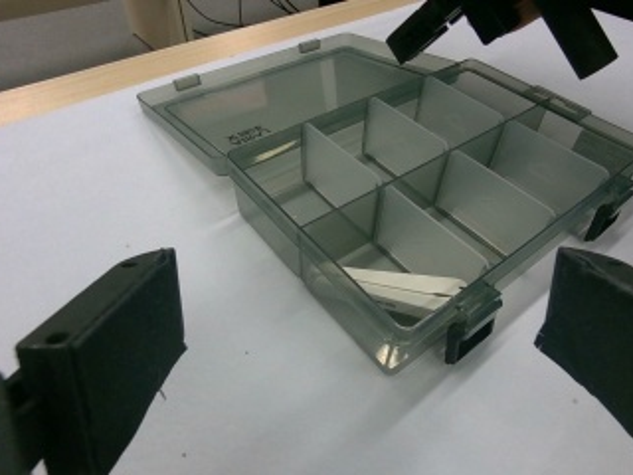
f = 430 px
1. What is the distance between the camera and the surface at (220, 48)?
It's 17.3 in away.
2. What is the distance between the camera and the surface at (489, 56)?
It's 15.7 in away.
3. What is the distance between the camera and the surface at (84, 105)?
It's 12.7 in away.
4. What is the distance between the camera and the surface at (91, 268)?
It's 8.6 in away.
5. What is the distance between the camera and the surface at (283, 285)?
It's 8.4 in away.
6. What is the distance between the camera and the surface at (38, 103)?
It's 14.3 in away.
